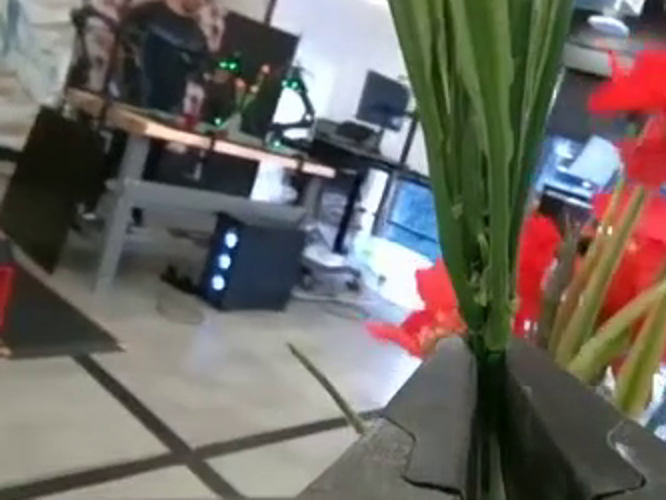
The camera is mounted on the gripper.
<question>What's the distance from my viewpoint to pixel (339,479)? (Unit: m)</question>
<answer>0.06 meters</answer>
<question>What's the distance from my viewpoint to pixel (171,133)? (Unit: m)</question>
<answer>3.12 meters</answer>
<question>What's the distance from my viewpoint to pixel (387,281)? (Unit: m)</question>
<answer>4.89 meters</answer>
<question>What's the distance from my viewpoint to pixel (369,103)? (Unit: m)</question>
<answer>4.12 meters</answer>
<question>What's the distance from my viewpoint to pixel (387,245)? (Unit: m)</question>
<answer>5.66 meters</answer>
